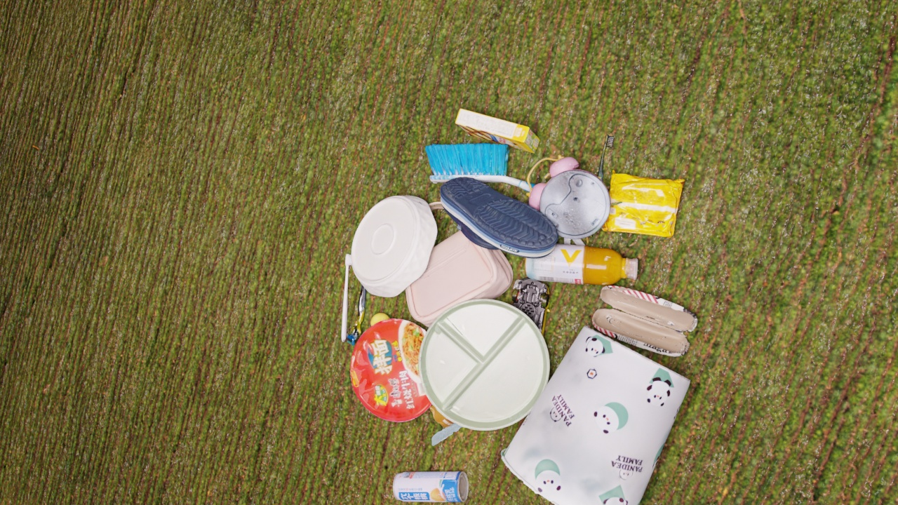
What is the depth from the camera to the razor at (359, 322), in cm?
130.1
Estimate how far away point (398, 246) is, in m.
1.208
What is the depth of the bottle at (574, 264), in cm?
111.4
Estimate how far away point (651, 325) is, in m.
1.038
